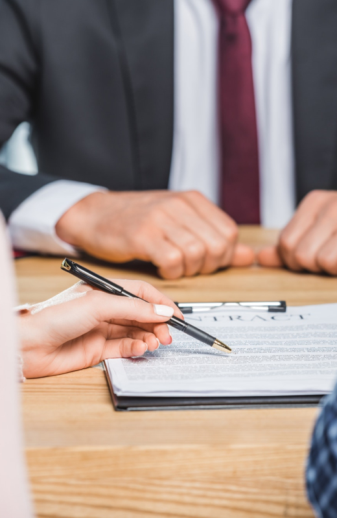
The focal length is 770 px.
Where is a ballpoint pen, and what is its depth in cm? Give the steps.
Position in the image: (123, 292)
Opposite edges: (62, 262), (229, 351)
Apparent size = √((229 − 62)² + (351 − 262)²) = 189 px
Physical size ≈ 15.1 cm
Depth = focal length × physical size ÷ apparent size = 770 × 15.1 ÷ 189 = 61.5 cm
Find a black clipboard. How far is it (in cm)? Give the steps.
Position in the image: (209, 402)
Opposite edges: (111, 398), (317, 402)
Apparent size = √((317 − 111)² + (402 − 398)²) = 206 px
Physical size ≈ 14.6 cm
Depth = focal length × physical size ÷ apparent size = 770 × 14.6 ÷ 206 = 54.6 cm
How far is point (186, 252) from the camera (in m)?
0.891
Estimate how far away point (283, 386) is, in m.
0.547
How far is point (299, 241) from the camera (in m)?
0.926
